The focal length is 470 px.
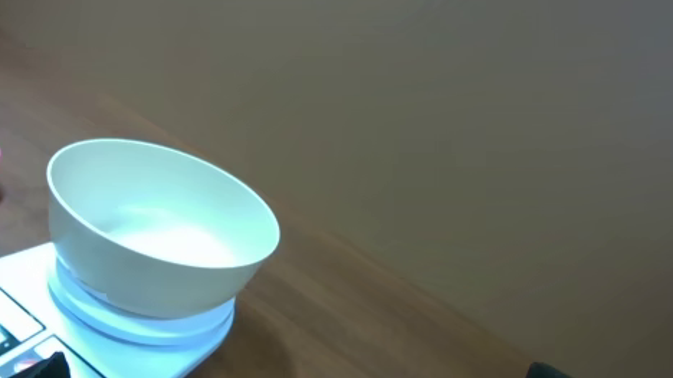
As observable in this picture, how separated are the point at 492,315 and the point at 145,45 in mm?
635

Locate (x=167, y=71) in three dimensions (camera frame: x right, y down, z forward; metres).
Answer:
(-0.259, -0.180, 0.704)

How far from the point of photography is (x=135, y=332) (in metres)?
0.28

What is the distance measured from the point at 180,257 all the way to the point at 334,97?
0.34m

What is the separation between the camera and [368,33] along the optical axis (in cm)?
59.4

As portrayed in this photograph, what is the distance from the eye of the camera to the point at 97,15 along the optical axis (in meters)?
0.73

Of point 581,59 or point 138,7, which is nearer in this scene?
point 581,59

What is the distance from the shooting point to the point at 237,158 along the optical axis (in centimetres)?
69.2

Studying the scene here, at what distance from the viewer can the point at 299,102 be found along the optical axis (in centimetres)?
64.2

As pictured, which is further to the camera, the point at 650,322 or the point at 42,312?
the point at 650,322

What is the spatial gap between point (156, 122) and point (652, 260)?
0.69m

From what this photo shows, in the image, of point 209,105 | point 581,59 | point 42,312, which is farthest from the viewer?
point 209,105

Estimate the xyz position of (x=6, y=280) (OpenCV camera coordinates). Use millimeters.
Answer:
(-220, 61, 288)

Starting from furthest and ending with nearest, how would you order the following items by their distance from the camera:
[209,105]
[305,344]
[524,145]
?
[209,105] > [524,145] > [305,344]

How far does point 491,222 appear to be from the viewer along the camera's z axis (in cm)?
58.9

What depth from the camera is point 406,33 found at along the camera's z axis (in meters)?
0.58

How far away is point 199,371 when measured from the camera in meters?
0.33

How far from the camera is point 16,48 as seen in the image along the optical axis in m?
0.75

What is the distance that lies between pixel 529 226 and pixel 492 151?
0.10m

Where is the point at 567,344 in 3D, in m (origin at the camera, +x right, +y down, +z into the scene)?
(0.283, 0.192, 0.586)

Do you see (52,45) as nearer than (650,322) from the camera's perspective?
No

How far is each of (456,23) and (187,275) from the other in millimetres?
440

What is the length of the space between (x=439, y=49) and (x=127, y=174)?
38.5 cm
